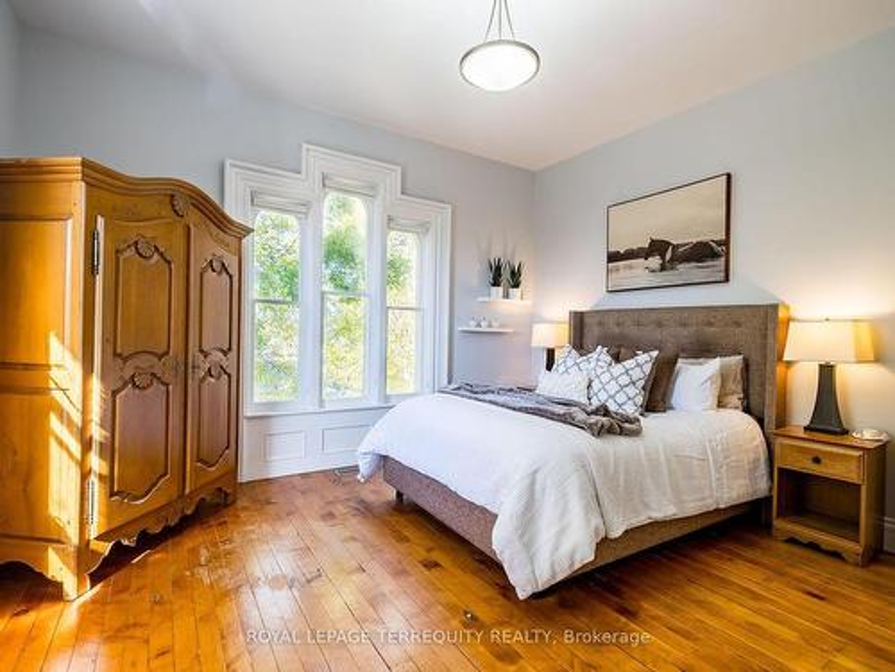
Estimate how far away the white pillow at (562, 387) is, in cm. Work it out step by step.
Endpoints: (538, 379), (588, 388)
Physical size ≈ 34.9 cm
Apparent size = √((588 − 538)² + (388 − 379)²) = 51 px
Focal length ≈ 470 px
Depth = focal length × physical size / apparent size = 470 × 34.9 / 51 = 321.6 cm
